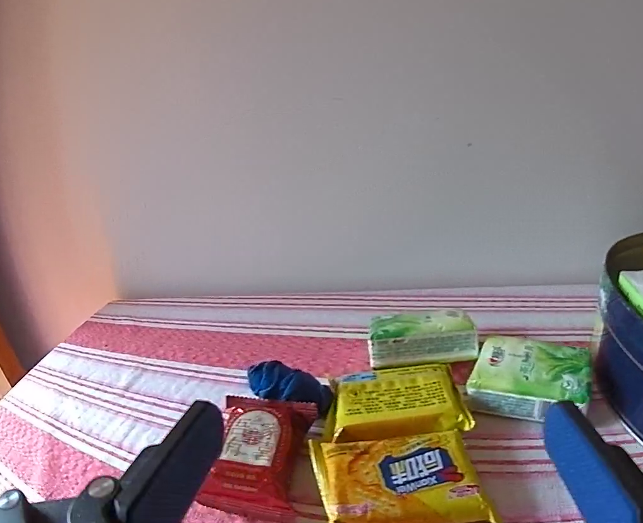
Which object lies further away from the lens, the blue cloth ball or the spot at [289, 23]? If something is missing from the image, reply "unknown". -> The spot at [289, 23].
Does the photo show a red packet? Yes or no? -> Yes.
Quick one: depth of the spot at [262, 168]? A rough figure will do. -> 373 millimeters.
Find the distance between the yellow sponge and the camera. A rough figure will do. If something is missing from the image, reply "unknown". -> unknown
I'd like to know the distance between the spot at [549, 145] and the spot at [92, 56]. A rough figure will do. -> 525 millimeters.
